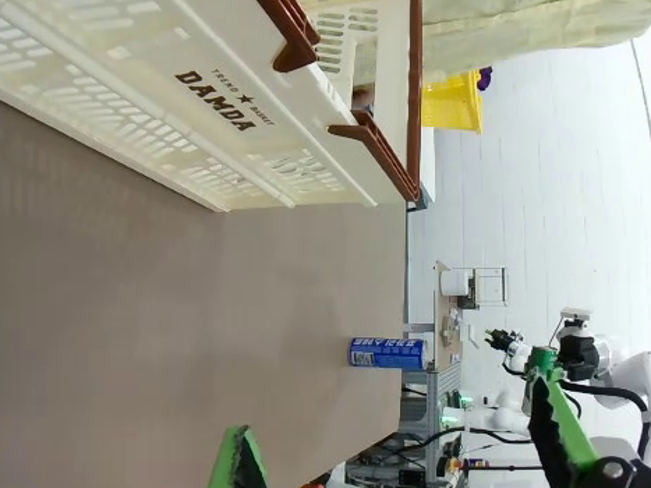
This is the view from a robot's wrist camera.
(1) Distance from camera: which is greater, the surface at <619, 313> or the surface at <261, 99>?
Solution: Probably the surface at <619, 313>.
(2) Between the surface at <345, 339> and the surface at <492, 173>, which is nearer the lens?
Solution: That's the surface at <345, 339>.
(3) From where this photo was taken, how far away is the surface at <544, 257>? Roughly is fine.
Solution: 4.1 meters, roughly.
(4) If I'm looking through this camera, how far away is the surface at <648, 265>? Roughly is fine.
Solution: Estimated at 3.6 meters.
(5) Estimate the distance between the camera and the surface at <575, 222>. Roughly is fine.
Solution: Roughly 4.0 meters.
(6) The surface at <648, 265> from the surface at <492, 173>, distance? Roughly is fine.
Solution: Around 1.6 meters, point to point.
